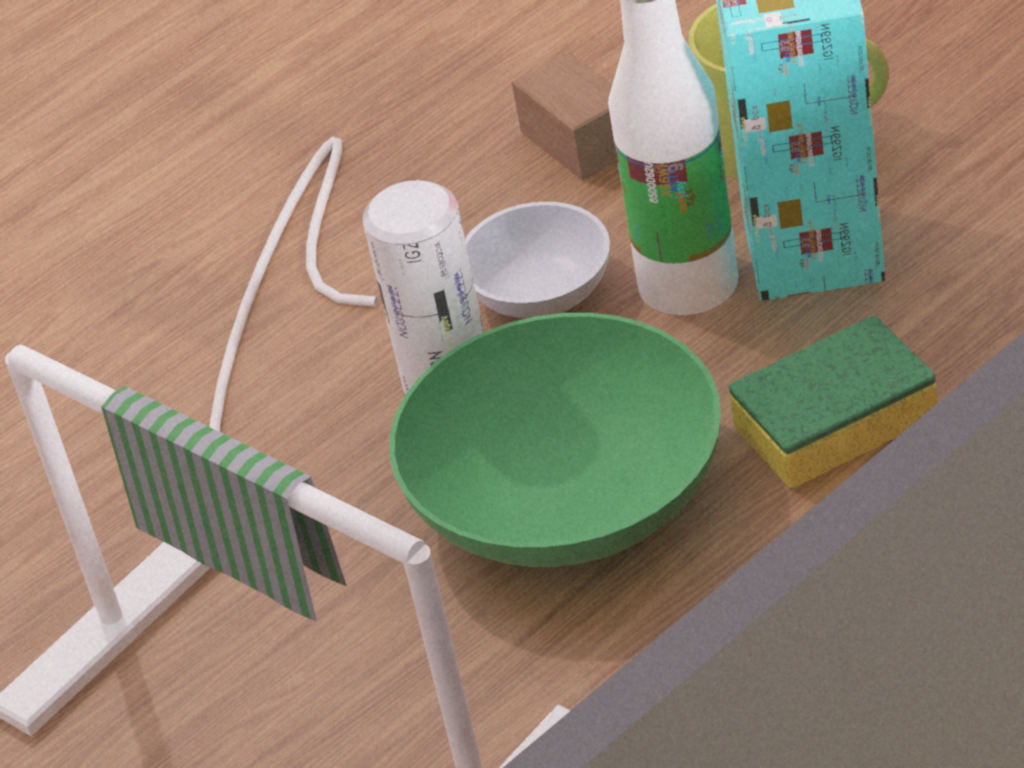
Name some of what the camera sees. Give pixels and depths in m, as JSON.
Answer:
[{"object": "can", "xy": [421, 273], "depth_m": 1.602}, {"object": "block", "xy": [568, 114], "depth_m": 1.793}]

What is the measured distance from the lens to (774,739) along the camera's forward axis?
1.012 meters

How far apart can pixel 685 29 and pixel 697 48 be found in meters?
0.136

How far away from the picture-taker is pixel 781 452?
5.167 feet

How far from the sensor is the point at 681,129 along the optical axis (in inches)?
63.55

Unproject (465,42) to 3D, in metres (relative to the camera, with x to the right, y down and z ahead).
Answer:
(-0.031, -0.227, 1.936)

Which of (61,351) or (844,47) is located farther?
(61,351)

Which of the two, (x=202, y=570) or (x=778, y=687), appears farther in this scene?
(x=202, y=570)

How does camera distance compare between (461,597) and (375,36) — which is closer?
(461,597)

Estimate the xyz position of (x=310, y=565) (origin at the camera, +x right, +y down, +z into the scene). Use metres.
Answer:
(-0.098, 0.088, 1.410)

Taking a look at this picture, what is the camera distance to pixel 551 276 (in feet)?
5.718

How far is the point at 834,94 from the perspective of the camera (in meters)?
1.606

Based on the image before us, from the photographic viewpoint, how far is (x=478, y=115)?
1.876m

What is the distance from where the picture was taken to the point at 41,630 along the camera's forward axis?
5.237 ft

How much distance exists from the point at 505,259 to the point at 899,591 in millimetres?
754

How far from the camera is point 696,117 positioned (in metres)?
1.615

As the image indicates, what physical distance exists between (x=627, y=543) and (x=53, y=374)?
316 mm

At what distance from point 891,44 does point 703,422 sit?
388 mm
